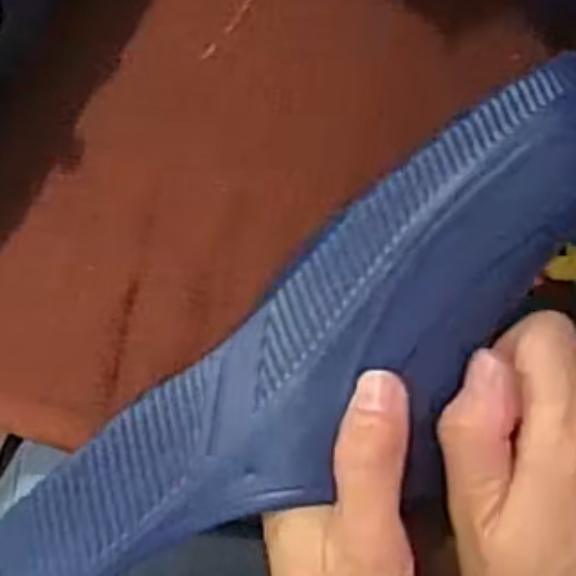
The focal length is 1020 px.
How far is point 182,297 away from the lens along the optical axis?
46.0cm

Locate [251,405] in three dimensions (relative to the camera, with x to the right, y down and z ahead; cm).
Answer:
(-1.3, 3.9, 33.6)

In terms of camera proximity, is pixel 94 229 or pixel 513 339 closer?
pixel 513 339

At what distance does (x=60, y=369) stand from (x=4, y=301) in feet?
0.13

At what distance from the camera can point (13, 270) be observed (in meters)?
0.44

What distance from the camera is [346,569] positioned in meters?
0.32

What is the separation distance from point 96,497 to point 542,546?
0.15 meters

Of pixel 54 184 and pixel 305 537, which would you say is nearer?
pixel 305 537

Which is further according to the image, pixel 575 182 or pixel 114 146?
pixel 114 146

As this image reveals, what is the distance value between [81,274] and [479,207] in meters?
0.20

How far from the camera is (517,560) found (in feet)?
1.09

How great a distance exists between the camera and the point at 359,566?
31.9cm

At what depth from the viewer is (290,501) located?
13.08 inches

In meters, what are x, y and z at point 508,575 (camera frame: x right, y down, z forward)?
(0.070, 0.093, 0.334)

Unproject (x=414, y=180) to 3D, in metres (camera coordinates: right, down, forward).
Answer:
(0.040, -0.034, 0.332)

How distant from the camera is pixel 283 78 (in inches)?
17.80

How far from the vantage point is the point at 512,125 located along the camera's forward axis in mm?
334

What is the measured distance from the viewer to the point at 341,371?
0.33 meters

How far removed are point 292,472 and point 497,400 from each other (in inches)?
2.73

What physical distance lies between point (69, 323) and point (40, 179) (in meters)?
0.07
